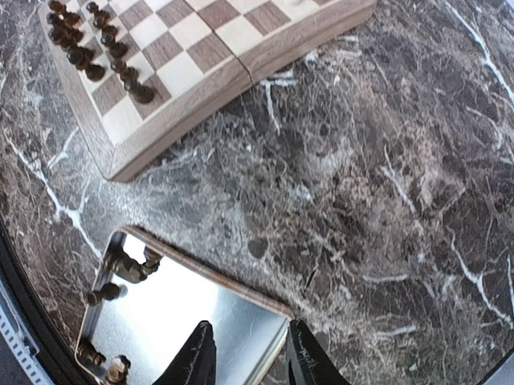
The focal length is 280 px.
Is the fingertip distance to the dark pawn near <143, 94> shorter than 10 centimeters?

No.

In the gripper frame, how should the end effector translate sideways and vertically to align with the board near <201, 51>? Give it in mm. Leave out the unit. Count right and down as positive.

-40, -104

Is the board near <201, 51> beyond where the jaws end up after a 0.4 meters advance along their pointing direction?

No.

